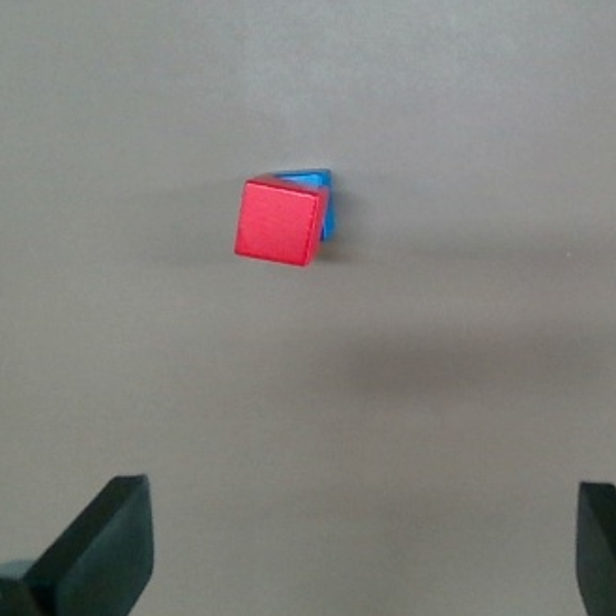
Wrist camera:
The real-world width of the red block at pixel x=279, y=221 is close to 5.3 centimetres.
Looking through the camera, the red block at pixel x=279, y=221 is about 46.1 centimetres away.
